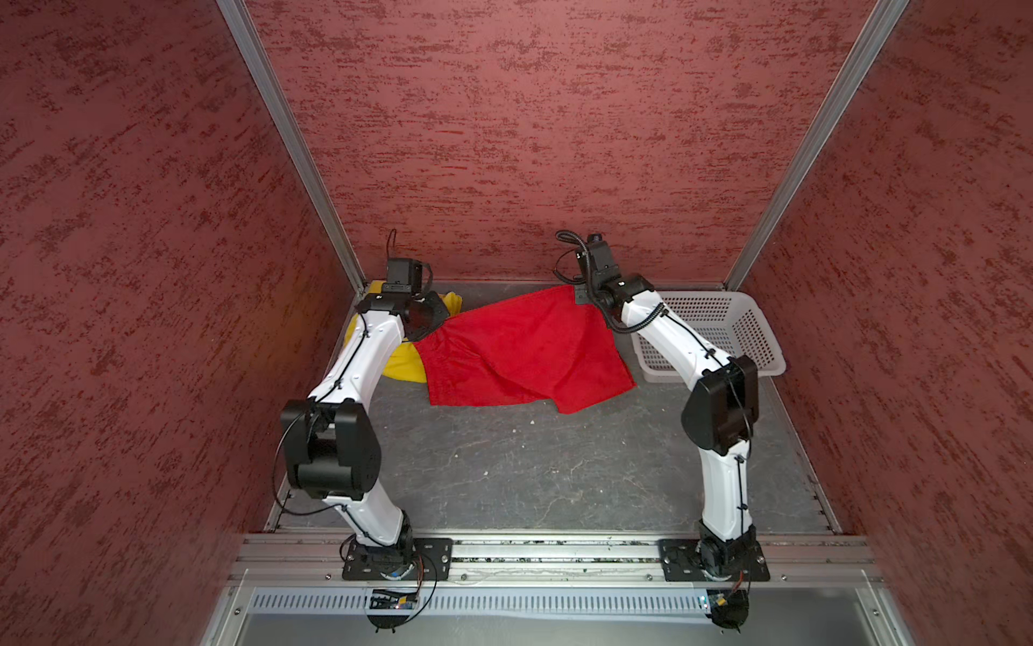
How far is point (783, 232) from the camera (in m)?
1.044
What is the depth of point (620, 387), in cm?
99.3
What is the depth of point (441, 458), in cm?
88.3
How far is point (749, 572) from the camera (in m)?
0.742
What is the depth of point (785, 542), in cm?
79.3
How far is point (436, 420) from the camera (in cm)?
94.3
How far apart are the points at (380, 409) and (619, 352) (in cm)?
62.4
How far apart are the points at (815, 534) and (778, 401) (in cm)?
33.3
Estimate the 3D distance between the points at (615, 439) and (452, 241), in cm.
71.3
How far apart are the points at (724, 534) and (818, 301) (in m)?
0.603
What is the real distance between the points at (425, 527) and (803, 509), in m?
0.796
